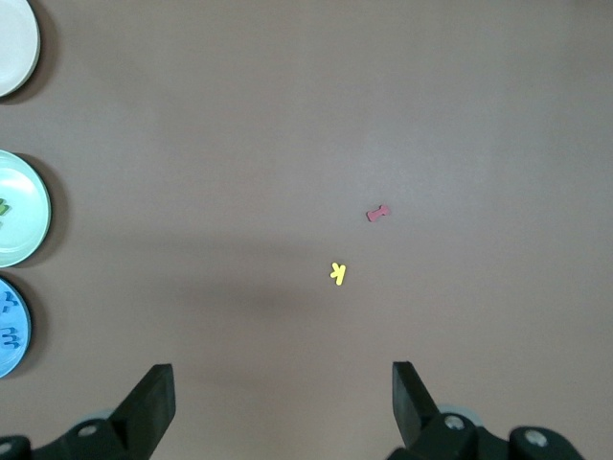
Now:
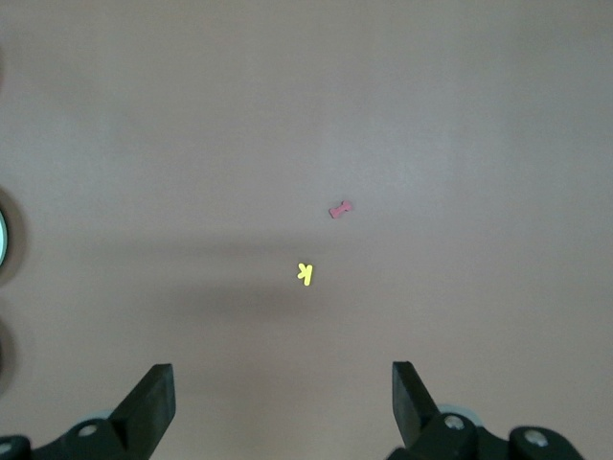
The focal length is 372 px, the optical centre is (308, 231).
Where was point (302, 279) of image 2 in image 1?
[334, 278]
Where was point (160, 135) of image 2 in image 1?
[207, 127]
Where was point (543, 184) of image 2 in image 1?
[579, 204]
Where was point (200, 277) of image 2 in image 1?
[234, 268]
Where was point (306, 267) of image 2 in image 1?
[339, 267]
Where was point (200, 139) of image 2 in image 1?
[246, 134]
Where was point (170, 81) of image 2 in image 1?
[221, 76]
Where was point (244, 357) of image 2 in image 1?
[270, 351]
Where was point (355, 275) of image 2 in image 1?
[387, 278]
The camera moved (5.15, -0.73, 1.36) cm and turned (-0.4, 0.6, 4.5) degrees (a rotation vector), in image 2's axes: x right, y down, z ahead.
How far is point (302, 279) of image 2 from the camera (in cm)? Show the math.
Match in image 1: (334, 278)
Lens distortion: small
Without the rotation = (334, 278) rotated by (0.4, -0.6, -4.5) degrees = (334, 273)
Disparity in x = 334 - 302 = 32 px
Pixels from centre = 334 - 308 = 26 px
Depth = (focal length * move right - pixels from centre * move ahead) / disparity = (372 * 5.15 - 26 * 1.36) / 32 = (1915.8 - 35.36) / 32 = 1880.44 / 32 = 58.8 cm
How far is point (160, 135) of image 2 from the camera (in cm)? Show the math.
Match in image 1: (207, 127)
Lens distortion: small
Without the rotation = (207, 127) rotated by (0.4, -0.6, -4.5) degrees = (195, 132)
Disparity in x = 195 - 160 = 35 px
Pixels from centre = 195 - 308 = -113 px
Depth = (focal length * move right - pixels from centre * move ahead) / disparity = (372 * 5.15 - (-113) * 1.36) / 35 = (1915.8 - (-153.68)) / 35 = 2069.48 / 35 = 59.1 cm
